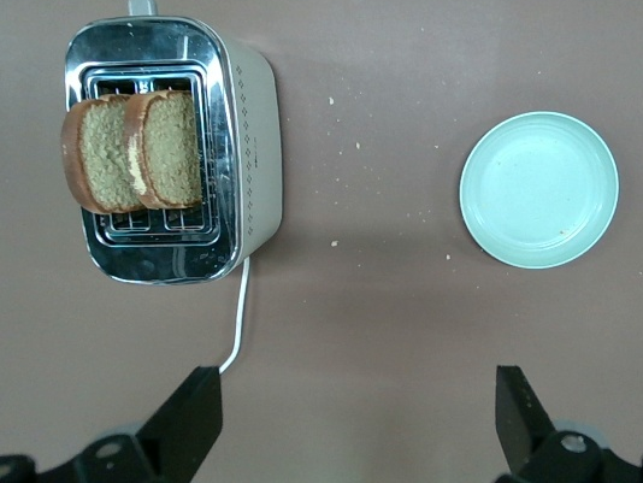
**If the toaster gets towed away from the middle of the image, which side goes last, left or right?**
right

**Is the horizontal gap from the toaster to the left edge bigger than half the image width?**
no

